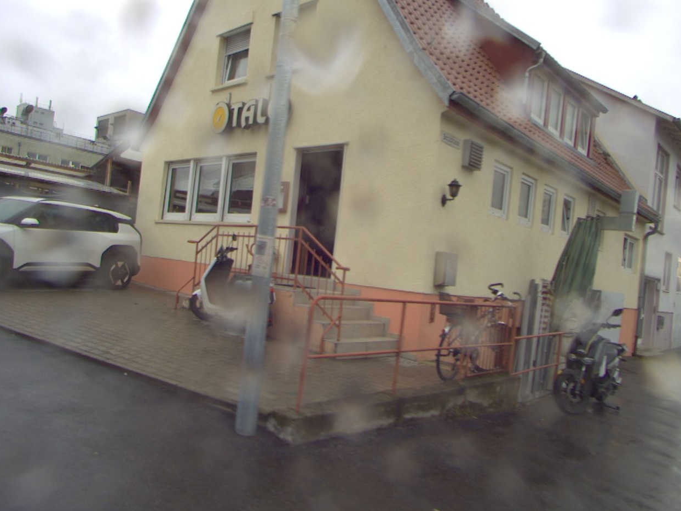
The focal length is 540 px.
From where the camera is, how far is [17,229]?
8.67m

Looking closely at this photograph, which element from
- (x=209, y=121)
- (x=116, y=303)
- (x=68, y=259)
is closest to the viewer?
(x=116, y=303)

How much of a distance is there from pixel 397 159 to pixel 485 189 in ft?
5.45

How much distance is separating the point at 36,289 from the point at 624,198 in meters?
12.6

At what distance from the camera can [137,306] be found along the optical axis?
860 cm

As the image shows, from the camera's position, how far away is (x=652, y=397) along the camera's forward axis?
9.52m

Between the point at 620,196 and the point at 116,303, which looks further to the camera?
the point at 620,196

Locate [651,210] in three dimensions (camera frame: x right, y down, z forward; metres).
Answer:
(8.75, -1.22, 15.70)

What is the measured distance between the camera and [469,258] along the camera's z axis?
27.6 feet

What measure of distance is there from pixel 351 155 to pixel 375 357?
314cm

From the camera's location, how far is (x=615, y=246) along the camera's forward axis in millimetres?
14140

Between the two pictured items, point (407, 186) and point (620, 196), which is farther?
point (620, 196)

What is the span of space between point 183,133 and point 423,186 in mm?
6514

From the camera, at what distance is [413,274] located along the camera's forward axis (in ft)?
25.2

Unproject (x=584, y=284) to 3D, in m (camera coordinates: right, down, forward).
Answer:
(4.12, 0.48, 9.33)

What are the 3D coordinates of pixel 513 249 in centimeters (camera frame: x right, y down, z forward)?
(301, -10, 958)

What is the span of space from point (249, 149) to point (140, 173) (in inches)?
249

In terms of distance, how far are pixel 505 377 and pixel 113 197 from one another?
10201 millimetres

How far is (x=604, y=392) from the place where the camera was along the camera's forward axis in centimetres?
743

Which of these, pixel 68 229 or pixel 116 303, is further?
pixel 68 229

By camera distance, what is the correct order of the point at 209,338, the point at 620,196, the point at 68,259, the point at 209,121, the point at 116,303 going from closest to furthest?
1. the point at 209,338
2. the point at 116,303
3. the point at 68,259
4. the point at 209,121
5. the point at 620,196

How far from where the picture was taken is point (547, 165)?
405 inches

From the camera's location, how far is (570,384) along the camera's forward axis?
7229mm
